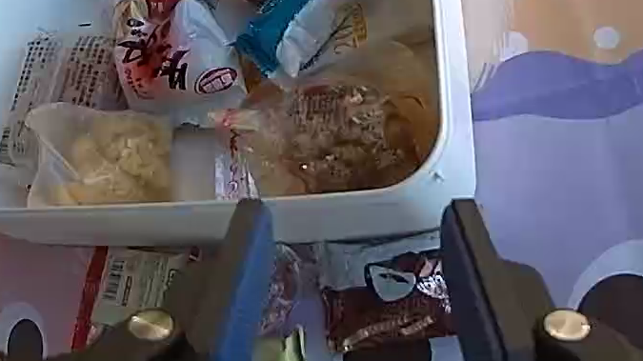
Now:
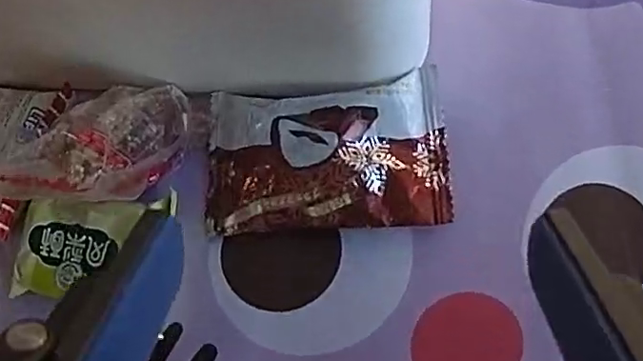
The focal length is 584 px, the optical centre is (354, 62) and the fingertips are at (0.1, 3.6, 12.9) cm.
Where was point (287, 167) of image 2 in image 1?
[381, 302]
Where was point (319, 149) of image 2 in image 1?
[403, 287]
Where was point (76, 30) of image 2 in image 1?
[198, 228]
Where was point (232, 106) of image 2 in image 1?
[331, 253]
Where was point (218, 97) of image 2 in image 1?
[319, 246]
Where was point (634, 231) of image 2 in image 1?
out of view
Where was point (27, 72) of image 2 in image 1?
[157, 242]
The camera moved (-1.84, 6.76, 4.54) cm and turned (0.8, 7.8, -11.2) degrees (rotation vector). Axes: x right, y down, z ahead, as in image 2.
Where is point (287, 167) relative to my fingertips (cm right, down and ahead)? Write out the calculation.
Same point in image 1: (381, 302)
Lens distortion: too large to triangulate
Estimated depth ~ 18.1 cm
Right of the camera = (x - centre x) * depth / focal length = (287 - 354) * 18.1 / 584 = -2.1 cm
Down from the camera = (y - centre y) * depth / focal length = (167 - 62) * 18.1 / 584 = 3.3 cm
From the fingertips = (right, down, depth) - fingertips = (-2.1, 3.3, 18.1) - (0.1, 3.6, 12.9) = (-2.2, -0.3, 5.2) cm
Between the fingers? no
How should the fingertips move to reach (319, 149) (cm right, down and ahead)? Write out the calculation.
Same point in image 1: (403, 287)
Lens distortion: too large to triangulate
Estimated depth ~ 18.1 cm
Right of the camera = (x - centre x) * depth / focal length = (319 - 354) * 18.1 / 584 = -1.1 cm
Down from the camera = (y - centre y) * depth / focal length = (149 - 62) * 18.1 / 584 = 2.7 cm
From the fingertips = (right, down, depth) - fingertips = (-1.1, 2.7, 18.1) - (0.1, 3.6, 12.9) = (-1.2, -0.9, 5.2) cm
Between the fingers? no
